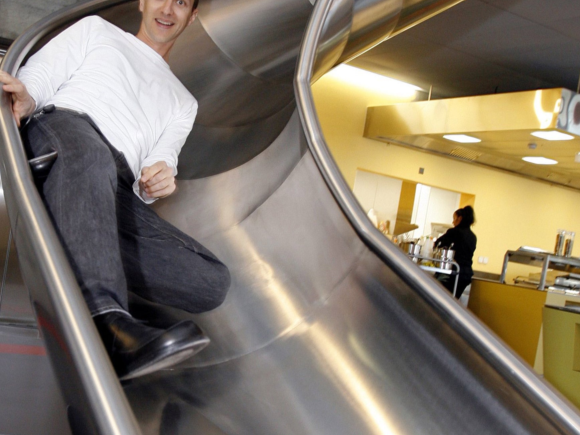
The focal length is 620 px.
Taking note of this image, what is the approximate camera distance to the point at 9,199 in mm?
1368

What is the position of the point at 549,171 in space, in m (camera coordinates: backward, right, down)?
(-8.17, 3.46, -0.61)

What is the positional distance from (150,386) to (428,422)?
72cm

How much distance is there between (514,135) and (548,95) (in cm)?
80

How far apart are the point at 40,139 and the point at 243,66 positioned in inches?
61.1

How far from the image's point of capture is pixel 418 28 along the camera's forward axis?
5.60 metres

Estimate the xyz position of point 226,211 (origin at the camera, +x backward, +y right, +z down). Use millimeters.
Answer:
(-2605, -266, -25)

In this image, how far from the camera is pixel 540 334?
4932 millimetres

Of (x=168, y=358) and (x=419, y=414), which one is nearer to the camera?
(x=168, y=358)

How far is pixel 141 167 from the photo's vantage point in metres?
1.82

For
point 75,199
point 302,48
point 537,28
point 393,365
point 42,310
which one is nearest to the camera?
point 42,310

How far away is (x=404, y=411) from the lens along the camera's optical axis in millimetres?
1584

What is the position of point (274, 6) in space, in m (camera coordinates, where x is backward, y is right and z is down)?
(-2.86, -0.07, -0.98)

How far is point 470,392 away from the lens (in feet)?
4.86

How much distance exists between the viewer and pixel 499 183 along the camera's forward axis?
28.6 feet

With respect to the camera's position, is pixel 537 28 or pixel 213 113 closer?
pixel 213 113

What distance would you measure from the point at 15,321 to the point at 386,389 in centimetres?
300

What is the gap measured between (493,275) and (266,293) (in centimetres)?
687

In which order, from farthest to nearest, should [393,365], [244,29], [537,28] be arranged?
1. [537,28]
2. [244,29]
3. [393,365]

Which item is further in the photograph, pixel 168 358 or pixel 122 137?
pixel 122 137

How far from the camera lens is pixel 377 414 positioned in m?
1.60

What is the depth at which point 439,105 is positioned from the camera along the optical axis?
6.65 m

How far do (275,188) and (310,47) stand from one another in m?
0.57
